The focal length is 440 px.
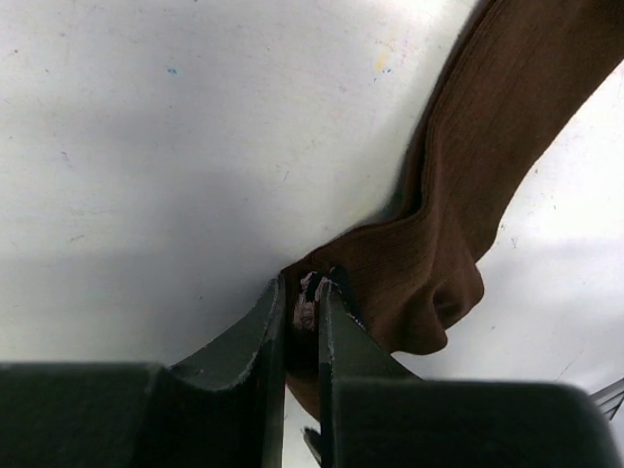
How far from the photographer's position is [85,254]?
0.113 m

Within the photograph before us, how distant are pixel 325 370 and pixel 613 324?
448 mm

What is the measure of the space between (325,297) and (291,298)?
2.7 cm

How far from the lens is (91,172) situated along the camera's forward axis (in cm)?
10.6

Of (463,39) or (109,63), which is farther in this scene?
(463,39)

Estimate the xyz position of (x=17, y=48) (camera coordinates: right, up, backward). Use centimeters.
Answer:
(-5.9, 3.7, -8.9)

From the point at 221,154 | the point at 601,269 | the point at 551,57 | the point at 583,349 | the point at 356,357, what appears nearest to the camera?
the point at 356,357

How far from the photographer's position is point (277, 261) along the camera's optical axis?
0.149 m

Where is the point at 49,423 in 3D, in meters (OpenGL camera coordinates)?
(-0.019, -0.014, -0.032)

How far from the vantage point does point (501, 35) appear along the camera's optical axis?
6.06 inches

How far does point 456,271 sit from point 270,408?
0.412ft

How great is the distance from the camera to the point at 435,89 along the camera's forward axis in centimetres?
15.3

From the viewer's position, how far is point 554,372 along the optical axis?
37.4 cm

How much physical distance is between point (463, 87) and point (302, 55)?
6.7 centimetres

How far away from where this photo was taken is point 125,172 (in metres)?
0.110

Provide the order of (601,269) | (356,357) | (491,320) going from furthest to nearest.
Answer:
1. (601,269)
2. (491,320)
3. (356,357)

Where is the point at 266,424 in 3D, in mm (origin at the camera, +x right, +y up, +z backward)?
(-9, -39, -89)

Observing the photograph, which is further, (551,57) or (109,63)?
(551,57)

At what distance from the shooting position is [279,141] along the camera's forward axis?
0.423ft

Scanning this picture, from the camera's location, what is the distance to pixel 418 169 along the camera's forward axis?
6.39 inches

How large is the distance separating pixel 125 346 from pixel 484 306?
0.629ft

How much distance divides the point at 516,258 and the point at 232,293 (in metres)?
0.170

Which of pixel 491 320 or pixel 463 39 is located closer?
pixel 463 39
